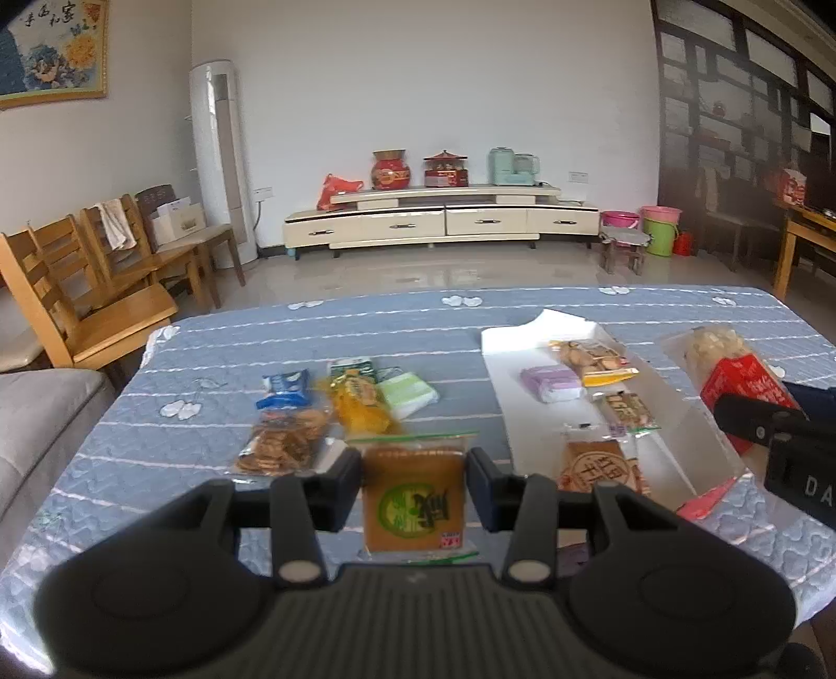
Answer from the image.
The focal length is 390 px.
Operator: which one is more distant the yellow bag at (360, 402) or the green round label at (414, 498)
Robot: The yellow bag is more distant.
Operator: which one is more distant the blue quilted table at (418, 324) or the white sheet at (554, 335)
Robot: The blue quilted table is more distant.
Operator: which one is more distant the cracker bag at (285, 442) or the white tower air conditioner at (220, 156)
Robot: The white tower air conditioner is more distant.
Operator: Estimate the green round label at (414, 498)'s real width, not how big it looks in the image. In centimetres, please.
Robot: It's about 2.5 centimetres across.
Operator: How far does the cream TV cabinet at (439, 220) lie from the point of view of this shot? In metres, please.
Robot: Its depth is about 2.398 metres.
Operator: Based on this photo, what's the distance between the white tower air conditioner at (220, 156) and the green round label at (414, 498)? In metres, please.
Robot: They're about 2.688 metres apart.
